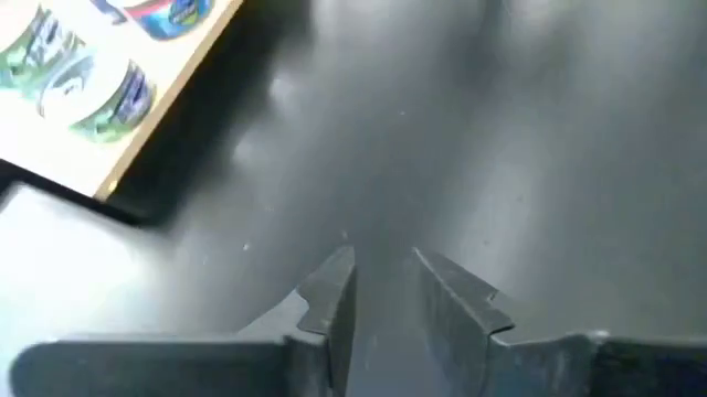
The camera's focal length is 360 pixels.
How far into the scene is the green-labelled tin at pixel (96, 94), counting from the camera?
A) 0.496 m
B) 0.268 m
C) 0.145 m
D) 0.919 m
B

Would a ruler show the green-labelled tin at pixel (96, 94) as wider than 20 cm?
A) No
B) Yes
A

